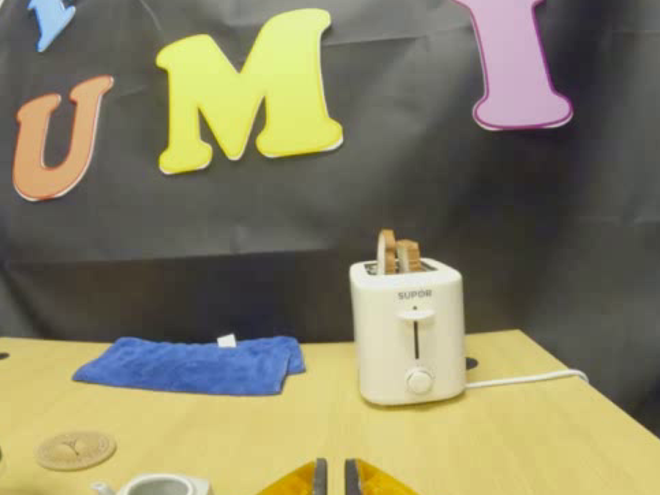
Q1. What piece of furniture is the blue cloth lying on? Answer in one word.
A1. Table

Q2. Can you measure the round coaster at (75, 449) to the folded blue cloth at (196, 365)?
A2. ~27.1 cm.

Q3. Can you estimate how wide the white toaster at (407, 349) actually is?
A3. ~12.4 cm.

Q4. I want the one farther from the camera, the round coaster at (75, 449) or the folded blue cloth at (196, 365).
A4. The folded blue cloth.

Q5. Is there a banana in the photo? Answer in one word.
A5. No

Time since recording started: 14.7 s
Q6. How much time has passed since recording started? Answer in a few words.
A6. 14.7 seconds

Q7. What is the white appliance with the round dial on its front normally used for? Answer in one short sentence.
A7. It is used for toasting slices of bread.

